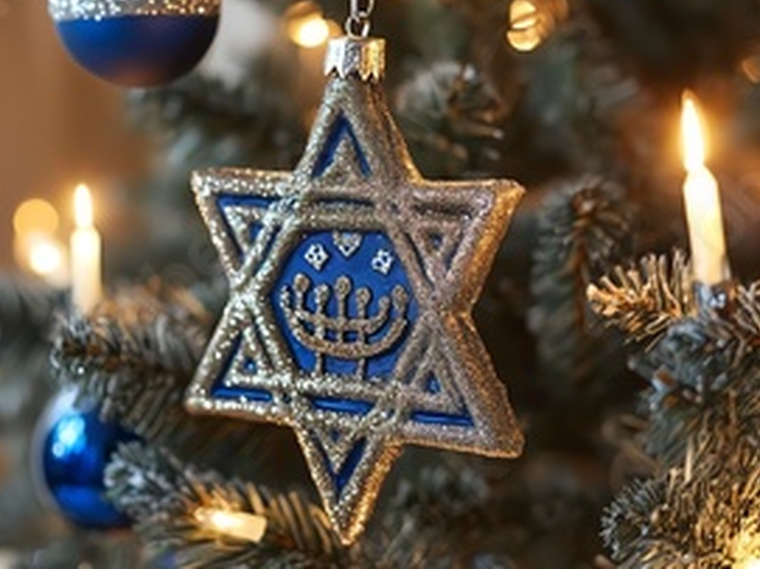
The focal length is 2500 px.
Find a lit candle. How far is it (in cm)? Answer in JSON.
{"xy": [702, 203], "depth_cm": 69.3}
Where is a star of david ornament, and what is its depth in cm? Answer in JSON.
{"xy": [354, 295], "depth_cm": 67.5}
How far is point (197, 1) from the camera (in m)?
0.728
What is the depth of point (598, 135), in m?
0.833
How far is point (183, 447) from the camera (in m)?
0.763
